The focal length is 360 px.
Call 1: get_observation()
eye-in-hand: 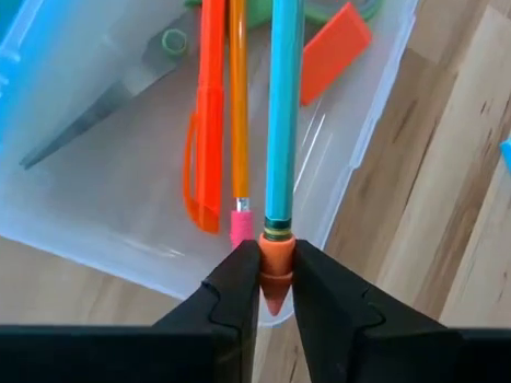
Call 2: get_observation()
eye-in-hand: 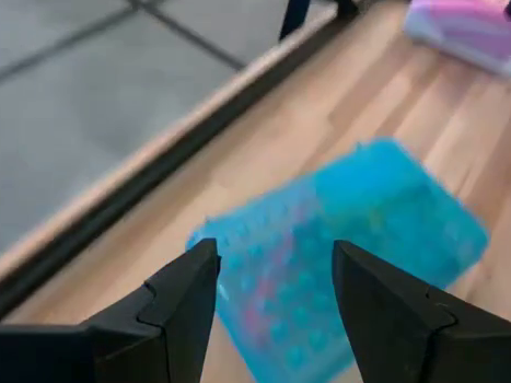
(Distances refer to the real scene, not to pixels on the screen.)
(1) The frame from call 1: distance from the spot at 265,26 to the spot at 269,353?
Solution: 15.9 cm
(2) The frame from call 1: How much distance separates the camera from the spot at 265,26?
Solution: 17.0 cm
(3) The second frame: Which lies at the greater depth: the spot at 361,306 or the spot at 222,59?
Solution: The spot at 222,59
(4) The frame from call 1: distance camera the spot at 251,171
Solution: 17.0 cm
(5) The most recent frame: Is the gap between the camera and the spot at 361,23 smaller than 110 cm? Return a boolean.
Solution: True
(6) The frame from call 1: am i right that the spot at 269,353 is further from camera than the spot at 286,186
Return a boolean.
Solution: True
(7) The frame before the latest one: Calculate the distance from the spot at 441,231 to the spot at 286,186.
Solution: 14.3 cm
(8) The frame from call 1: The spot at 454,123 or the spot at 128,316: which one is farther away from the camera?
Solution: The spot at 454,123
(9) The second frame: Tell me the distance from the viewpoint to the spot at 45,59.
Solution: 151.8 cm
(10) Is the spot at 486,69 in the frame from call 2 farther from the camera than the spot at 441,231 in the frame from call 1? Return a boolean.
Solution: True
